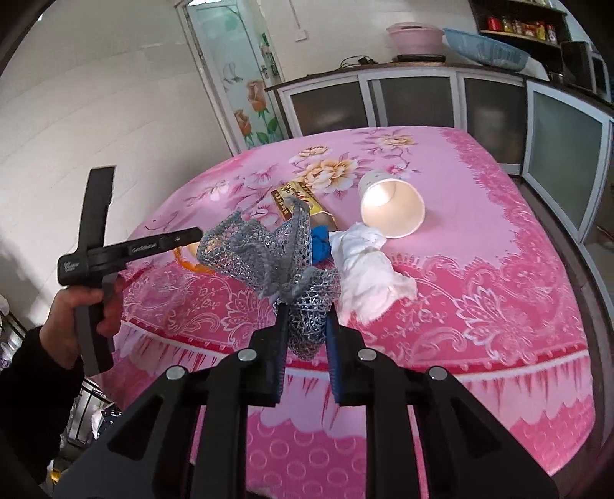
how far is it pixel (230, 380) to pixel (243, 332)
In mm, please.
approx 156mm
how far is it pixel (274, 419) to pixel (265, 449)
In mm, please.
approx 27mm
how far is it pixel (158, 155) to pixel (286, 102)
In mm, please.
approx 918mm
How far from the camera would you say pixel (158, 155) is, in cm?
That's 126.4cm.
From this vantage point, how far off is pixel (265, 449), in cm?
Around 12.5cm.
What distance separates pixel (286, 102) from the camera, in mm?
Estimated at 1058mm.
